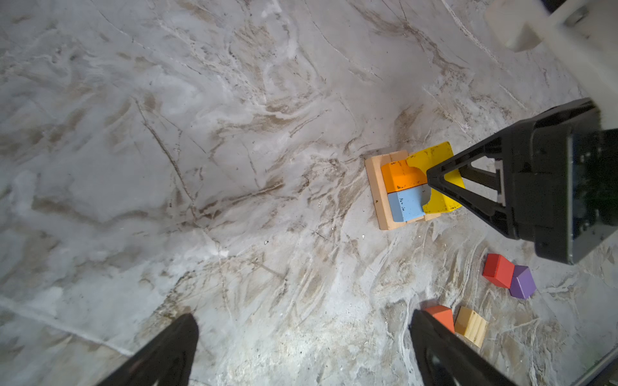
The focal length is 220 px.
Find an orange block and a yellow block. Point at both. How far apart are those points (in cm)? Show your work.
Orange block: pixel (402, 176), depth ≈ 22.4 cm
Yellow block: pixel (471, 325), depth ≈ 25.0 cm
Offset in the image plane ≈ 18.0 cm
Depth offset = 25.0 − 22.4 = 2.6 cm
Straight-line distance = √(offset in the image plane² + depth offset²) = √(18.0² + 2.6²) = 18.2 cm
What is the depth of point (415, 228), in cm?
25.8
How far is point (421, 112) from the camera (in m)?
0.28
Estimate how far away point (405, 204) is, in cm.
22.1
